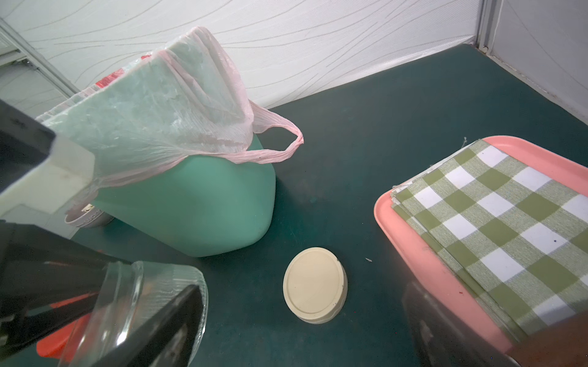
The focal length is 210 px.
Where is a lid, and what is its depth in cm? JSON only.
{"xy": [315, 278], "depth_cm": 25.9}
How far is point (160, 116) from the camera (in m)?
0.189
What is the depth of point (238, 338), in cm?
26.1
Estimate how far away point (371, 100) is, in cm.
48.9
